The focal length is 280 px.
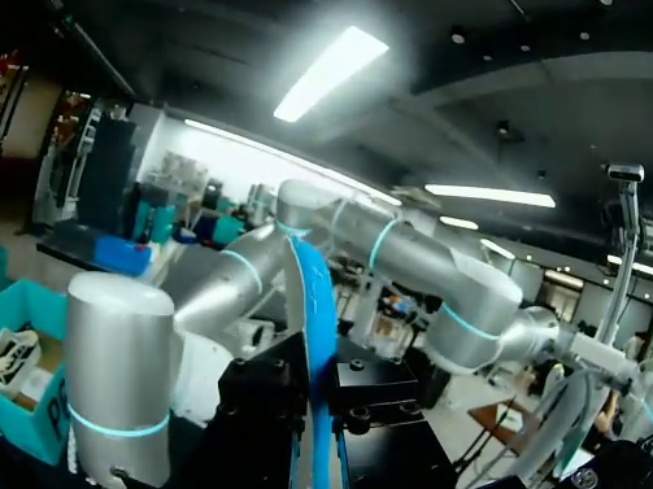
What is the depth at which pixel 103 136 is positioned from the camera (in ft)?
4.001

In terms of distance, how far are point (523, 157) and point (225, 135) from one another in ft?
16.452

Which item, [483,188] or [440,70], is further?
[483,188]

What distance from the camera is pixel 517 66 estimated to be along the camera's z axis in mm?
1286

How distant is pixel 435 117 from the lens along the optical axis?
105.10 inches

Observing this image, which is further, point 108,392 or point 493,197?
point 493,197

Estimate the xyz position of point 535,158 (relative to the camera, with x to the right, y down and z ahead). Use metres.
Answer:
(2.812, -1.119, 2.754)

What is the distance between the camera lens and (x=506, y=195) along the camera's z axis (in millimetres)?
3282

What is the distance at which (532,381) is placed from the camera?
299.5cm

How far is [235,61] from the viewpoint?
3.035 meters

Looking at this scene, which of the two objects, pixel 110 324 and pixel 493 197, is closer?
pixel 110 324

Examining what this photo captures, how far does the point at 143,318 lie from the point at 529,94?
3072mm

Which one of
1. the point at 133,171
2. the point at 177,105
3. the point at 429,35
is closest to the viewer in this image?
the point at 133,171

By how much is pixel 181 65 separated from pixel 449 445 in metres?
5.985

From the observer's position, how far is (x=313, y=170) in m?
5.248

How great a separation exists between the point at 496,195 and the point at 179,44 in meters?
5.126

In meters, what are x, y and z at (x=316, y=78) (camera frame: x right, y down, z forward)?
(-0.077, -1.389, 1.998)

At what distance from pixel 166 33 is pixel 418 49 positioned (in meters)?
3.303

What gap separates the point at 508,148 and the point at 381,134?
1.961m

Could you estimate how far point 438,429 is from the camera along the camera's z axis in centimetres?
180.3

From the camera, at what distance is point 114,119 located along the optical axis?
48.62 inches

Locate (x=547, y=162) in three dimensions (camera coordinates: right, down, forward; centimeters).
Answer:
(295.3, -105.8, 265.3)

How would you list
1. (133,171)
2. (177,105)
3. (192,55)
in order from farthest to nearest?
(177,105)
(192,55)
(133,171)
